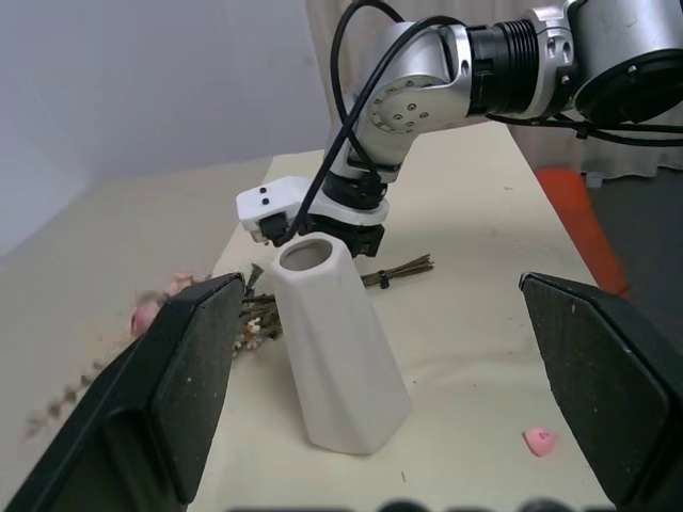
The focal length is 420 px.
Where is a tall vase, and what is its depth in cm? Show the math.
Pixel: (339, 345)
Endpoints: (289, 361), (383, 329)
Apparent size = √((383 - 289)² + (361 - 329)²) = 99 px
Real size ≈ 6.4 cm
Depth = focal length · real size / apparent size = 420 · 6.4 / 99 = 27.2 cm
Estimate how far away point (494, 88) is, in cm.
27.3
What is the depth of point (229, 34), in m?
0.88
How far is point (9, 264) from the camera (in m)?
0.67
